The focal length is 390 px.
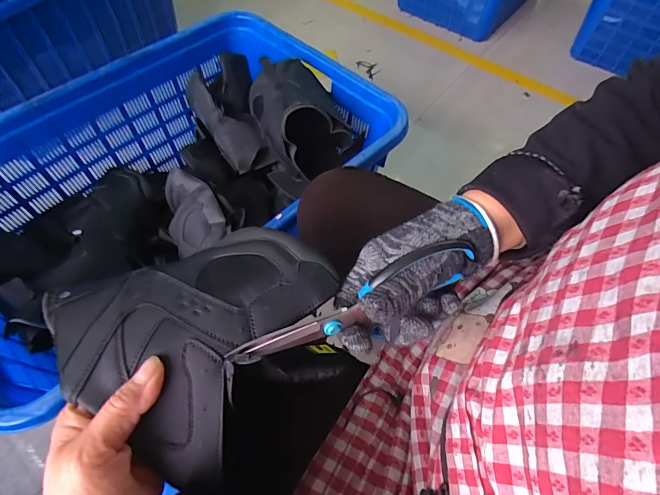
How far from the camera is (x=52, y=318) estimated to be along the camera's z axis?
0.906 ft

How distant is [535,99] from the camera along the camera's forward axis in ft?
4.265

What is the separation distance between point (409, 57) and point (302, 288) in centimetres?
138.2

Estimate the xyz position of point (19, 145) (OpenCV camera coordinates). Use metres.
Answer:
(-0.560, -0.184, 0.702)

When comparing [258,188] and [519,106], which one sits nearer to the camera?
[258,188]

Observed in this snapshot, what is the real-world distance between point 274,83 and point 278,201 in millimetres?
222

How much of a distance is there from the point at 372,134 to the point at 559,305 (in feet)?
2.043

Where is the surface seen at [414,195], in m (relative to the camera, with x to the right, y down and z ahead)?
(0.106, -0.065, 0.489)

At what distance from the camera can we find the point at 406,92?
131.2cm

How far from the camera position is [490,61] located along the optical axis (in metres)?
1.438

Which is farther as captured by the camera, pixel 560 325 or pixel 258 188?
pixel 258 188

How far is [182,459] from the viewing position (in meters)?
0.257

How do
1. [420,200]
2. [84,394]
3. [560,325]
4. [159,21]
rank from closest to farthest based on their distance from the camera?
[560,325] → [84,394] → [420,200] → [159,21]

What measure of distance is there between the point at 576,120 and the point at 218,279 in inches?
12.65

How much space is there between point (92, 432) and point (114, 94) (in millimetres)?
749

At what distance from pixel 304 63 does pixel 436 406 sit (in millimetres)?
706

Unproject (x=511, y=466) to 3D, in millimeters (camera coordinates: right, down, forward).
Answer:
(91, 110, 196)

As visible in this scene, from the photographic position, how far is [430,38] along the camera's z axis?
1.498 meters

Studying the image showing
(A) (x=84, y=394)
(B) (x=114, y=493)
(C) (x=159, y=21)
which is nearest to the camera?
(B) (x=114, y=493)

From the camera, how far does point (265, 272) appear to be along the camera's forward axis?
0.992ft

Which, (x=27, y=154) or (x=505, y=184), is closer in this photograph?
(x=505, y=184)

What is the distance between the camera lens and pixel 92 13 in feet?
3.327

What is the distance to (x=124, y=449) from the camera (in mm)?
239
